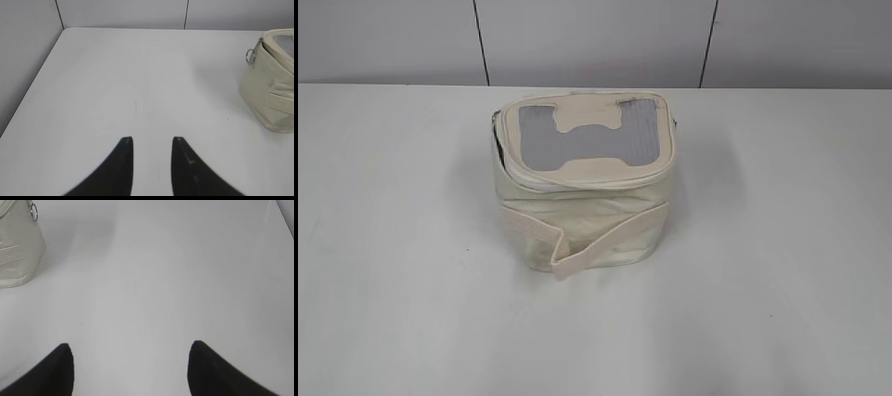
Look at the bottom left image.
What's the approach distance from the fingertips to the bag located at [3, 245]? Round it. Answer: Approximately 0.30 meters.
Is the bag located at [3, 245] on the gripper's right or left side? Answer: Left for the bag located at [3, 245].
